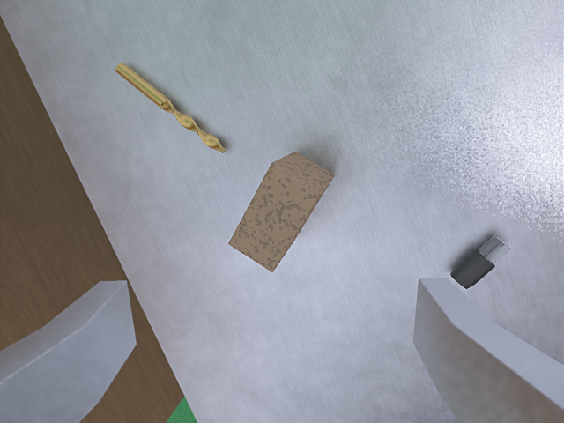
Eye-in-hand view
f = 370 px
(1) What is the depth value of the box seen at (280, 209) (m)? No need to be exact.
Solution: 0.22 m
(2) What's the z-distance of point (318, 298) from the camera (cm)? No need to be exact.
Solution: 30 cm
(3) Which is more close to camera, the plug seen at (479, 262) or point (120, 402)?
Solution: the plug seen at (479, 262)
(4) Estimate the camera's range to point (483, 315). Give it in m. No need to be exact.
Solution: 0.09 m
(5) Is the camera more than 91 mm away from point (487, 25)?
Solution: yes
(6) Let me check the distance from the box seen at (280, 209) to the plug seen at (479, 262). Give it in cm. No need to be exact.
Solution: 14 cm
